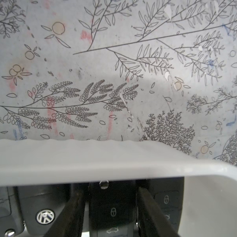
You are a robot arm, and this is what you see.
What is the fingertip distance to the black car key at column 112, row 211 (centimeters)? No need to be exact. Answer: 1 cm
